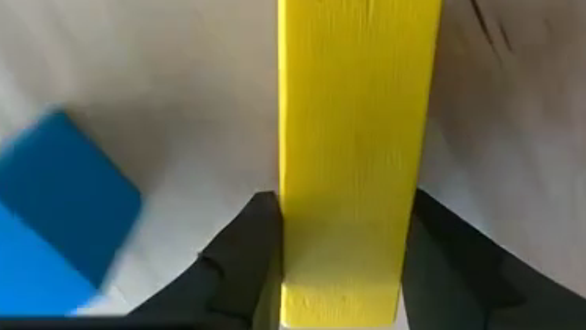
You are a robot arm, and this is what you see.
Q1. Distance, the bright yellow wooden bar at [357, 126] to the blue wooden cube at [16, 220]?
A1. 58 mm.

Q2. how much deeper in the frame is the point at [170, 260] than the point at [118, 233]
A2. 20 mm.

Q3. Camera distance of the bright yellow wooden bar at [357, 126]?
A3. 83 mm.

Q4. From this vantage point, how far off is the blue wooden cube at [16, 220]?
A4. 84 mm.

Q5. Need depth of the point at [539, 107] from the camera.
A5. 101 mm.

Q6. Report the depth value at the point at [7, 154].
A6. 89 mm.

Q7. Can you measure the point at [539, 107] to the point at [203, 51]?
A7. 68 mm.

